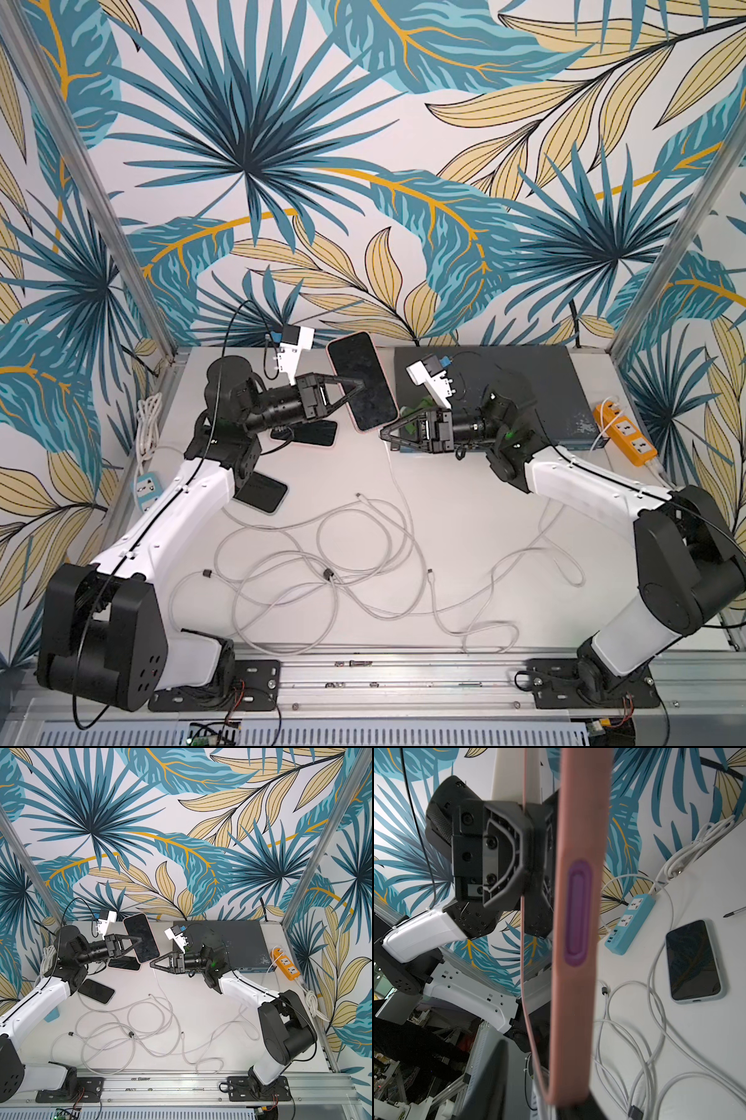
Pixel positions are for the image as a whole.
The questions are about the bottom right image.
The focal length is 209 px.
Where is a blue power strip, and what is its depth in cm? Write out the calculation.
Location: (631, 923)
Edge pixels: (612, 952), (648, 894)
Size in the image = sqrt((648 - 612)**2 + (952 - 894)**2) = 68 px
Actual size ~ 16.3 cm
Depth = focal length * actual size / size in the image = 209 * 16.3 / 68 = 50.1 cm
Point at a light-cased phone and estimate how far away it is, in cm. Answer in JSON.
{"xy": [694, 961], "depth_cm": 35.5}
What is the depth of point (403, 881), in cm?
69.0
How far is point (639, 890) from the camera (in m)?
0.633
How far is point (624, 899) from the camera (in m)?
0.651
